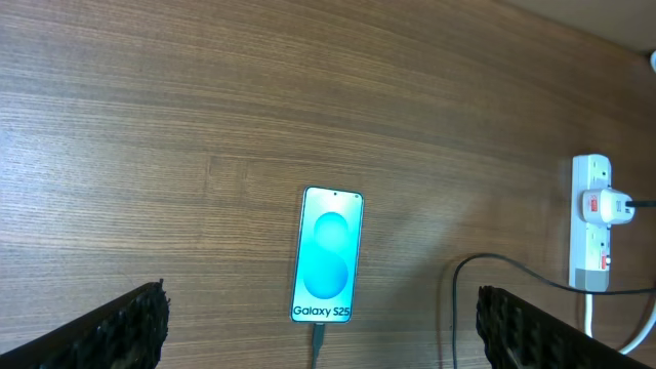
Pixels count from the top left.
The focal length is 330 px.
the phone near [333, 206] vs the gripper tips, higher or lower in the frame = higher
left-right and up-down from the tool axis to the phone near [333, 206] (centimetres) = right by 0.6, then down by 11.3
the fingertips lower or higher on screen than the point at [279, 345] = higher
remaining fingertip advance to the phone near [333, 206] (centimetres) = 25.3
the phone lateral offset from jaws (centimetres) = right by 0.6
